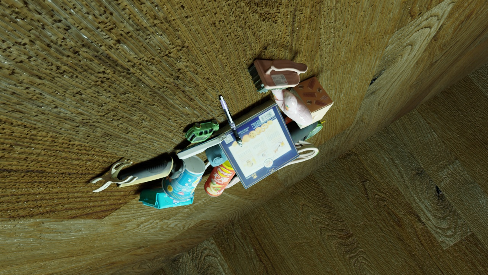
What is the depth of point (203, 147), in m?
0.849
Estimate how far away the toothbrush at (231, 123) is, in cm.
81.8
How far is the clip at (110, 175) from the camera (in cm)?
76.9
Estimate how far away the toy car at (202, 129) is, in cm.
82.5
